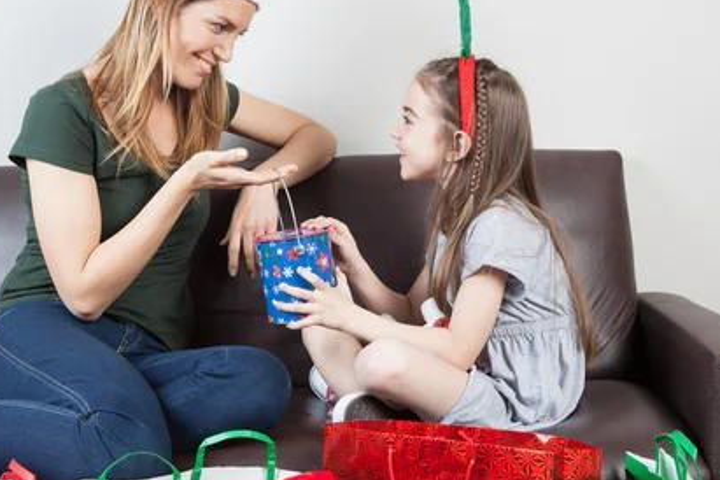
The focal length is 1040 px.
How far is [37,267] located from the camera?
6.03ft

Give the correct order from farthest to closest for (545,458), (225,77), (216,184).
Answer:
(225,77) > (216,184) > (545,458)

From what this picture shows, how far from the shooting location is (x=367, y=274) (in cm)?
199

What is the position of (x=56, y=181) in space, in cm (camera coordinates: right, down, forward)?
(-50, -10, 169)

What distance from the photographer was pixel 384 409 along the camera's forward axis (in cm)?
170

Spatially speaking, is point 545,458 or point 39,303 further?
point 39,303

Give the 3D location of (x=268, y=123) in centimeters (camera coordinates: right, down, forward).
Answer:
(-19, -24, 218)

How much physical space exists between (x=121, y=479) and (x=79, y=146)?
0.57 m

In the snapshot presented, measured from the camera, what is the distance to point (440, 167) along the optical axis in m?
1.91

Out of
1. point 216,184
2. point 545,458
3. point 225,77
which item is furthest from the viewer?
point 225,77

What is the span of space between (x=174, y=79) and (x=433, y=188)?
0.58m

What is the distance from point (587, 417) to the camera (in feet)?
5.90

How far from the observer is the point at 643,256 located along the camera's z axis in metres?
2.41

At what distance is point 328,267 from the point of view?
167 cm

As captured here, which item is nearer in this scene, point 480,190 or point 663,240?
point 480,190

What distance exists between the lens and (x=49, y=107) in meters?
1.75

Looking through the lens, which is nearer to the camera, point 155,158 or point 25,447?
point 25,447

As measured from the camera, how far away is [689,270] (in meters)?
2.40

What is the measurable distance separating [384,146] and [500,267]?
28.7 inches

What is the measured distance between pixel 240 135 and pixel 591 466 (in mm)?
1107

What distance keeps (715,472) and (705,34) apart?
1088mm

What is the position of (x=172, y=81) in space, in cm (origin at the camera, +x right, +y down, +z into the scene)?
(-34, -29, 190)

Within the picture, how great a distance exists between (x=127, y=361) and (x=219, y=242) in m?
0.50
